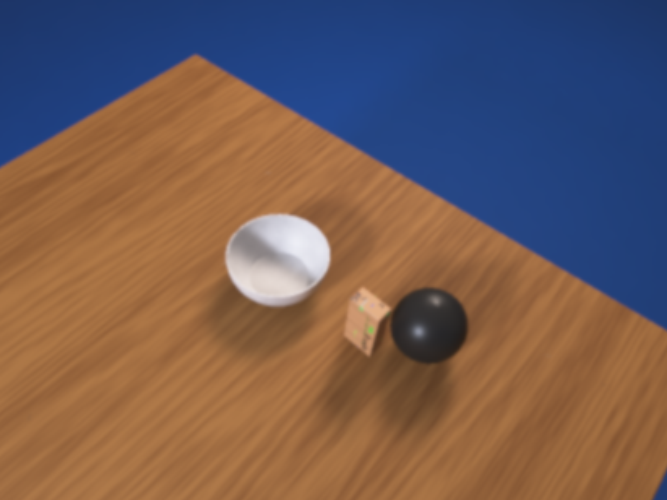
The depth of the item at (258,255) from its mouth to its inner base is 3.6 centimetres.
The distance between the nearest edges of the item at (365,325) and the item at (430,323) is 0.4 centimetres.
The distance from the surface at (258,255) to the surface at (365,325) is 14.7 centimetres.
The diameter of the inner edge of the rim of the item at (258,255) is 9.4 centimetres.
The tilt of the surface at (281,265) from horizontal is 0 degrees.
